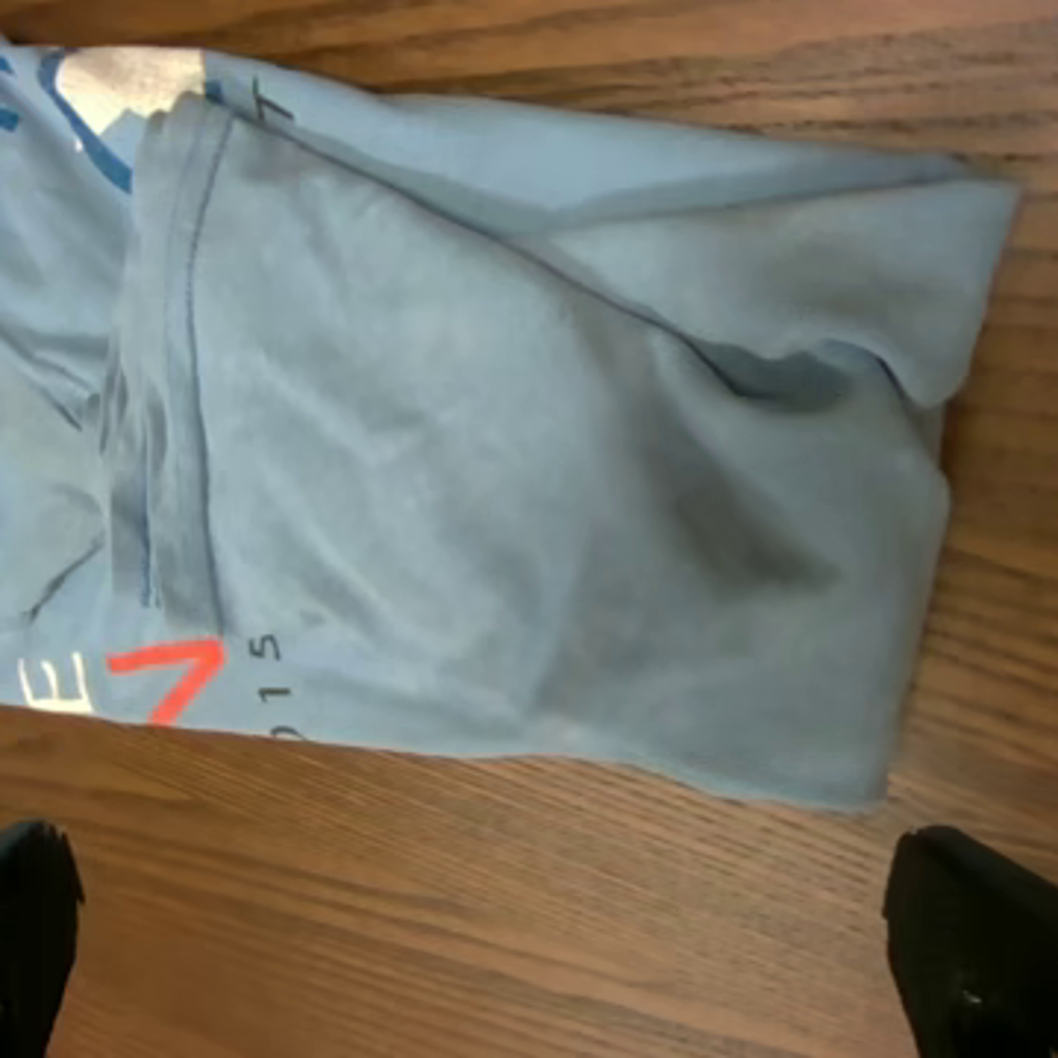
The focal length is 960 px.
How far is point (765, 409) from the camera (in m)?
0.215
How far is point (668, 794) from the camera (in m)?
0.276
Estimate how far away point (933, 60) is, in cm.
19.9
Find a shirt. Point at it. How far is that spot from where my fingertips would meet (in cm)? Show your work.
Where the fingertips would meet: at (477, 875), depth: about 9.5 cm
Shirt: at (427, 442), depth: about 23.6 cm
Forward = object depth - fingertip depth = 23.6 - 9.5 = 14.1 cm
Right of the fingertips: about -1.3 cm
Down from the fingertips: about -5.5 cm
Distance = sqrt(forward^2 + right^2 + down^2) = sqrt(14.1^2 + (-1.3)^2 + (-5.5)^2) = 15.2 cm
